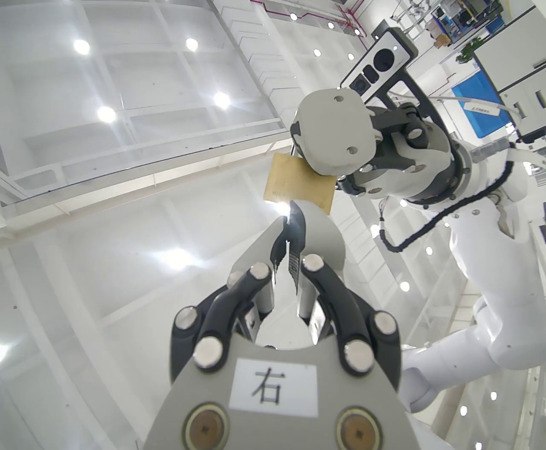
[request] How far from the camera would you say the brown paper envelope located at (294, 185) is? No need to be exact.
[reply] 0.12 m
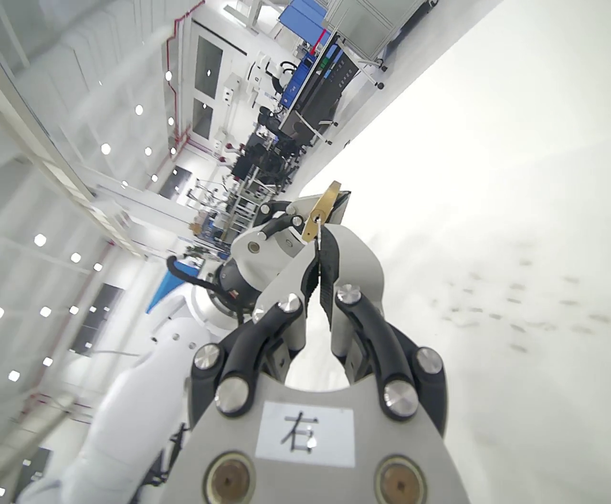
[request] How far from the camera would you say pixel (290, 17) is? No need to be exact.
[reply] 3.46 m
